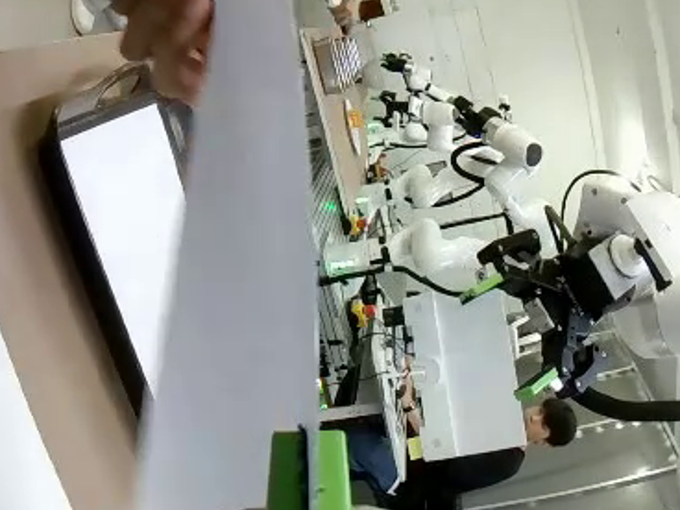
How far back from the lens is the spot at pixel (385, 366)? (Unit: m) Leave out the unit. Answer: 2.38
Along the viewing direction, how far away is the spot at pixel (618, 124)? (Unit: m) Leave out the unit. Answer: 4.39
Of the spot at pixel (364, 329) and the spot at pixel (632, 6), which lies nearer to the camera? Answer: spot at pixel (364, 329)
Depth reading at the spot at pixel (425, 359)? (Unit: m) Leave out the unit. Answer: 2.35
